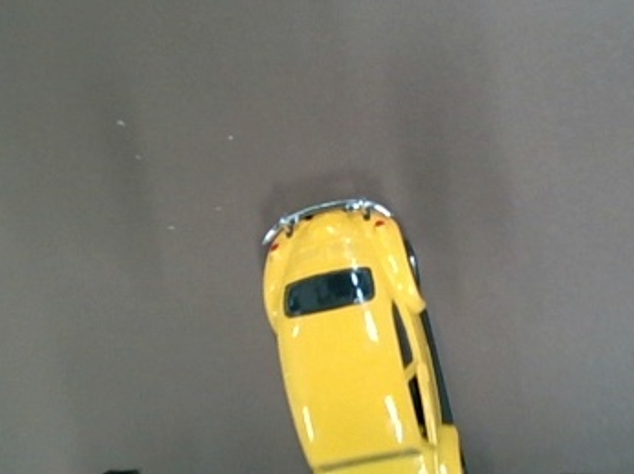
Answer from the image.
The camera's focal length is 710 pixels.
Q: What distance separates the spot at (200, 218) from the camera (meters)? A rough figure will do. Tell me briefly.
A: The spot at (200, 218) lies at roughly 0.23 meters from the camera.
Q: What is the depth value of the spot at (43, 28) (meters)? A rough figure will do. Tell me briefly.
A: The estimated depth of the spot at (43, 28) from the camera is 0.24 meters.
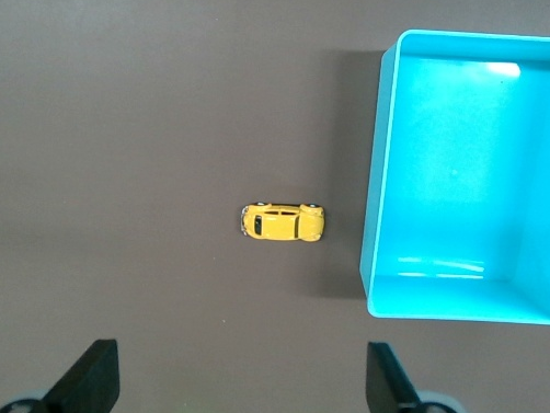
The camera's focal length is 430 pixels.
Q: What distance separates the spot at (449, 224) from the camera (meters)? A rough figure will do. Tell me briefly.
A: The spot at (449, 224) lies at roughly 0.57 meters from the camera.
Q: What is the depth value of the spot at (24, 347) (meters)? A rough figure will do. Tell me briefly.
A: The estimated depth of the spot at (24, 347) from the camera is 0.62 meters.
